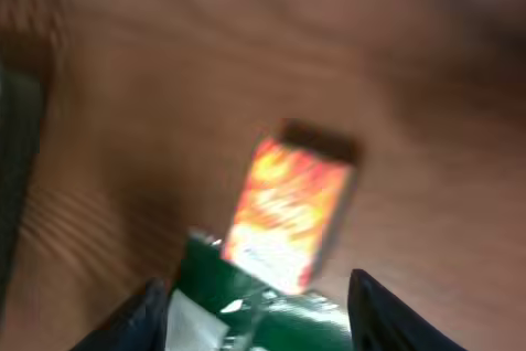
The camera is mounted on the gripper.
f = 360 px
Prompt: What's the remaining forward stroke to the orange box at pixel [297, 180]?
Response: For the fingertips to be even with the orange box at pixel [297, 180], the arm must advance 10.7 cm.

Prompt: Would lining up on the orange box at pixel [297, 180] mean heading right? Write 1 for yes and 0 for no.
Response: 1

